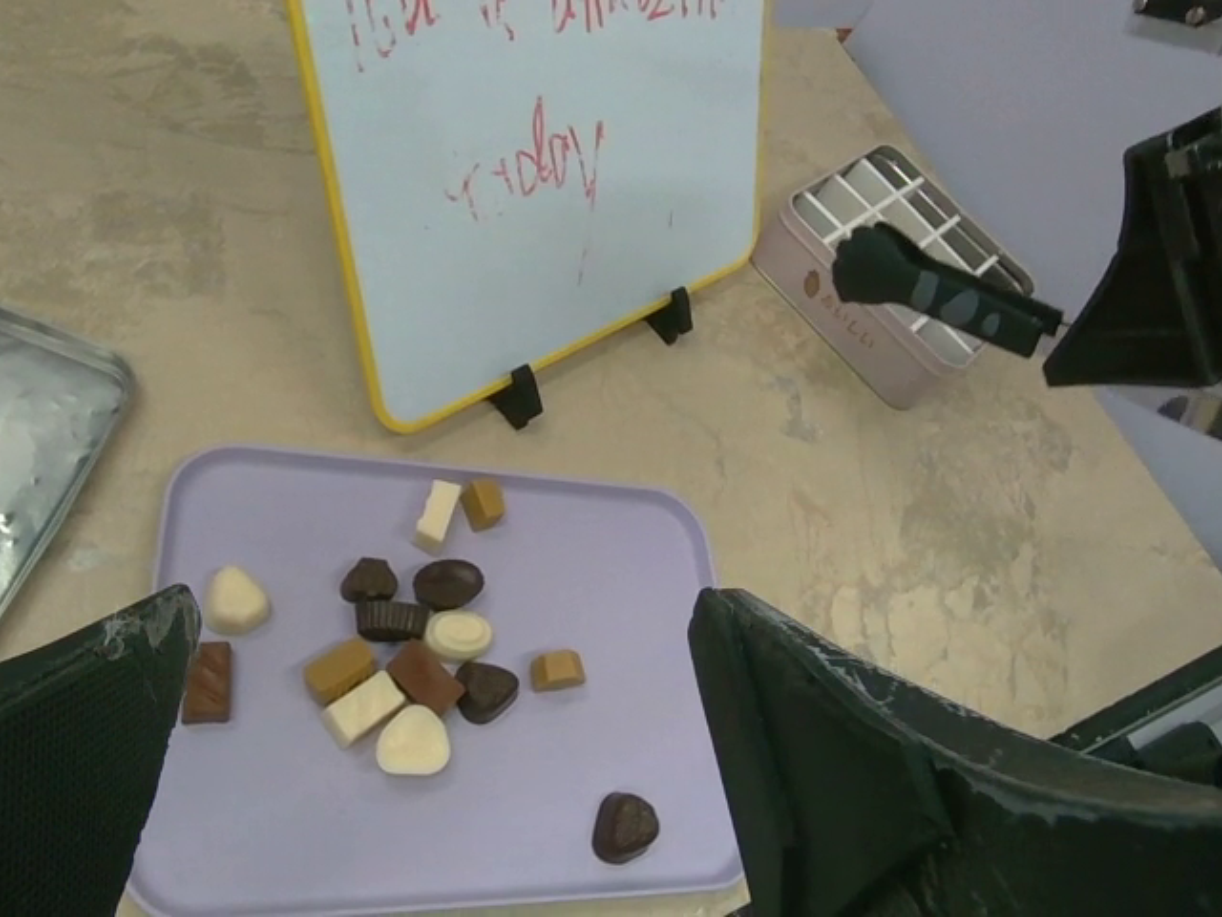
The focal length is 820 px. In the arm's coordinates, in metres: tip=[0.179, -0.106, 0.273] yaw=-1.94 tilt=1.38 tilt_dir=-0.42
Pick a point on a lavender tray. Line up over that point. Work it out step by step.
Lavender tray: at (287, 831)
Spot straight below the gripper: (304, 814)
Offset right in the picture ≈ -0.006 m
Offset up in the picture ≈ -0.008 m
Picture right, in the arm's axes = (cos(yaw), sin(yaw)) = (cos(-1.94), sin(-1.94)) = (-0.361, -0.933)
Picture up, in the arm's axes = (-sin(yaw), cos(yaw)) = (0.933, -0.361)
Move = offset right × picture right + offset up × picture up = -0.006 × (-0.361, -0.933) + (-0.008) × (0.933, -0.361) = (-0.005, 0.008) m
New position = tip + move = (0.179, -0.106) + (-0.005, 0.008) = (0.174, -0.098) m
Length of the move = √((-0.005)² + 0.008²) = 0.009 m
Lined up already (within 0.02 m)? 0.009 < 0.02, so yes
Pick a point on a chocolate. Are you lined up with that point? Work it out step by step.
Chocolate: at (625, 822)
Spot straight below the gripper: (304, 814)
Offset right in the picture ≈ 0.151 m
Offset up in the picture ≈ 0.003 m
Picture right, in the arm's axes = (cos(yaw), sin(yaw)) = (cos(-1.94), sin(-1.94)) = (-0.361, -0.933)
Picture up, in the arm's axes = (-sin(yaw), cos(yaw)) = (0.933, -0.361)
Move = offset right × picture right + offset up × picture up = 0.151 × (-0.361, -0.933) + 0.003 × (0.933, -0.361) = (-0.052, -0.142) m
New position = tip + move = (0.179, -0.106) + (-0.052, -0.142) = (0.127, -0.248) m
Length of the move = √((-0.052)² + (-0.142)²) = 0.151 m
Lined up (within 0.02 m)? 0.151 ≥ 0.02, so no
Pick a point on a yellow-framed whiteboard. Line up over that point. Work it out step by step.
Yellow-framed whiteboard: at (535, 125)
Spot straight below the gripper: (304, 814)
Offset right in the picture ≈ 0.065 m
Offset up in the picture ≈ 0.326 m
Picture right, in the arm's axes = (cos(yaw), sin(yaw)) = (cos(-1.94), sin(-1.94)) = (-0.361, -0.933)
Picture up, in the arm's axes = (-sin(yaw), cos(yaw)) = (0.933, -0.361)
Move = offset right × picture right + offset up × picture up = 0.065 × (-0.361, -0.933) + 0.326 × (0.933, -0.361) = (0.281, -0.178) m
New position = tip + move = (0.179, -0.106) + (0.281, -0.178) = (0.460, -0.284) m
Length of the move = √(0.281² + (-0.178)²) = 0.333 m
Lined up already (within 0.02 m)? 0.333 ≥ 0.02, so no
